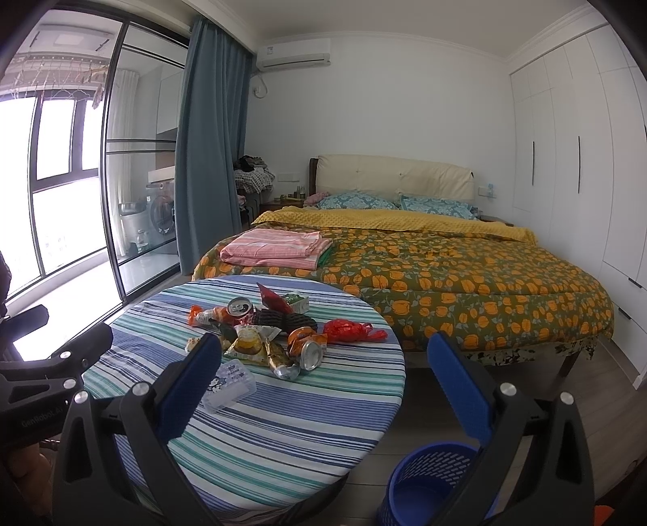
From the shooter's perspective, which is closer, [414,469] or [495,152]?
[414,469]

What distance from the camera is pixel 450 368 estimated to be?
9.1cm

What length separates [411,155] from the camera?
235.1cm

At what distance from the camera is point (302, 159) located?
2611 mm

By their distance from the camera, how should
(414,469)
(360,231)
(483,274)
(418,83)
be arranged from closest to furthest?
(414,469), (483,274), (360,231), (418,83)

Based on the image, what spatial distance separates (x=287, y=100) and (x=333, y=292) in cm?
265.9

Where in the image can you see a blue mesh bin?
[429, 478]

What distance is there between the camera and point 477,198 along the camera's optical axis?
233.4cm

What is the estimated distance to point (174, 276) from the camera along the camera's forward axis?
1.933m

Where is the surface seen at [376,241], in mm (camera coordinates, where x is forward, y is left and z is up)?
(1102, -240, 116)

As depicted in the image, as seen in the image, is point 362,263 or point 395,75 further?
point 395,75

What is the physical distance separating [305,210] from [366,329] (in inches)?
49.82

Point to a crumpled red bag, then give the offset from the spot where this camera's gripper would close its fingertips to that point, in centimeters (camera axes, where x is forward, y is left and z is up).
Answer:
(350,330), offset (33.7, -5.1, -8.4)

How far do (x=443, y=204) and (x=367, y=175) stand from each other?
0.811 metres

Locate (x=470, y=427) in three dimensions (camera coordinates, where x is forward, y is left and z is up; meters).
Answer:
(0.066, -0.055, -0.059)

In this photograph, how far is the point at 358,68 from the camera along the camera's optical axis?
82.34 inches

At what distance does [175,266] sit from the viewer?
2.047 metres

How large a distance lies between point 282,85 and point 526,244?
289.2 cm

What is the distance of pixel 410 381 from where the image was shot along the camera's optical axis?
0.916 meters
